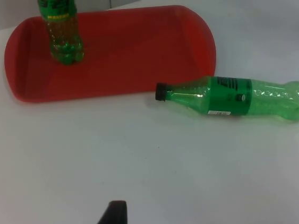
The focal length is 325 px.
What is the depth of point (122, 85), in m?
0.573
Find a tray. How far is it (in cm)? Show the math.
Position in the image: (139, 53)
Opposite edges: (4, 63), (214, 43)
Span in the image = √((214 − 4)² + (63 − 43)²) = 211 px
Actual span ≈ 38.0 cm
Distance from the camera = focal length × actual span ÷ span in the image = 325 × 38.0 ÷ 211 = 58.5 cm
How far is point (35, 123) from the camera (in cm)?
52.1
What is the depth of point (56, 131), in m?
0.511
